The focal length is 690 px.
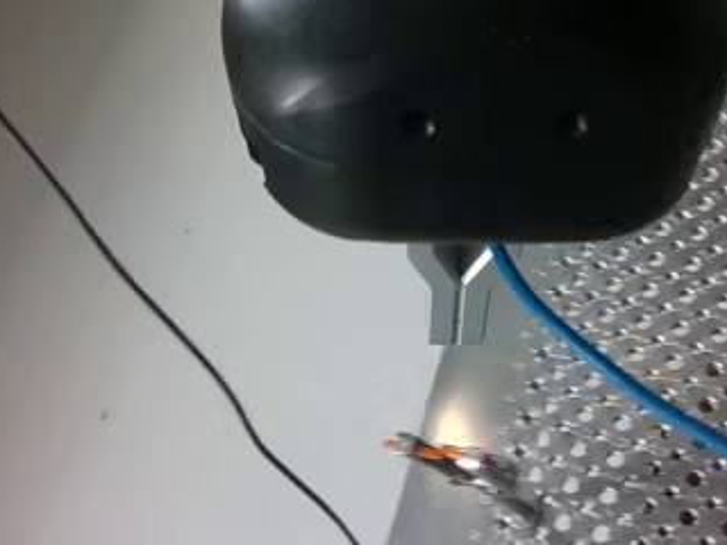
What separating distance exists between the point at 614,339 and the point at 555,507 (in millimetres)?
100

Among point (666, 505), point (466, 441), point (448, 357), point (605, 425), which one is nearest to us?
point (666, 505)

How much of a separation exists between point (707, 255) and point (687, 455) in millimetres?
116

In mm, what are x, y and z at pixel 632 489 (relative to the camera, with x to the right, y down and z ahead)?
(141, 114, 353)

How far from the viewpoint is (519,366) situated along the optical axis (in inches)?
15.88

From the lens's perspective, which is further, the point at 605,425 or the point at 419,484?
the point at 419,484

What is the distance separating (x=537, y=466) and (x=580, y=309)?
9.6 cm

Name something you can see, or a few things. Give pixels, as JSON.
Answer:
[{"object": "small orange clip", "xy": [446, 453]}, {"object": "thin blue cable", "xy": [644, 400]}]

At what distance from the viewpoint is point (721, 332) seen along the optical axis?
37.1 cm

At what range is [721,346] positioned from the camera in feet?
1.20

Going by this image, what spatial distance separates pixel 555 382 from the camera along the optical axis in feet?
1.28

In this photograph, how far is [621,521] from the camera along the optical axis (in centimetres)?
35.0

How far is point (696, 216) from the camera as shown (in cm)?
40.0

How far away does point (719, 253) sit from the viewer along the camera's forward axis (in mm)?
386

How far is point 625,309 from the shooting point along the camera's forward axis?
0.39m

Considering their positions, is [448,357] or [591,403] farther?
[448,357]

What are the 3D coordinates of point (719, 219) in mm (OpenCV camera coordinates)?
(207, -31, 394)
